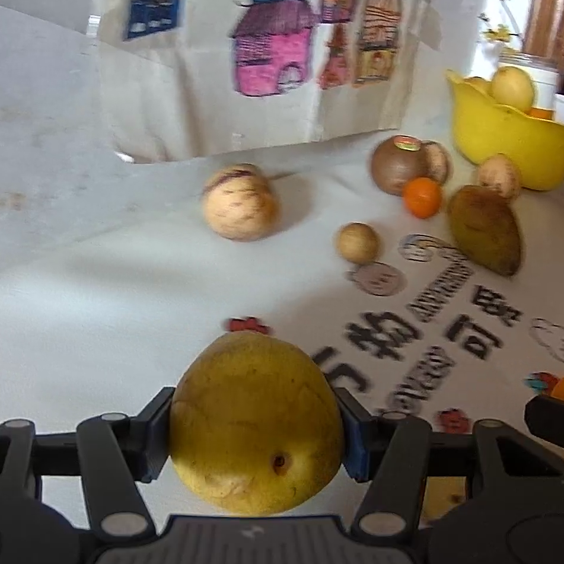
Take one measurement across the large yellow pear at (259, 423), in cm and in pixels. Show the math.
Real size ≈ 4.6 cm
Endpoints: (169, 423), (341, 423)
Size in the image = 341 - 169 = 172 px
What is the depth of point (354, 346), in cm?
21.5
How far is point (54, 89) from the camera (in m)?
0.195
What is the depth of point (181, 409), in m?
0.114
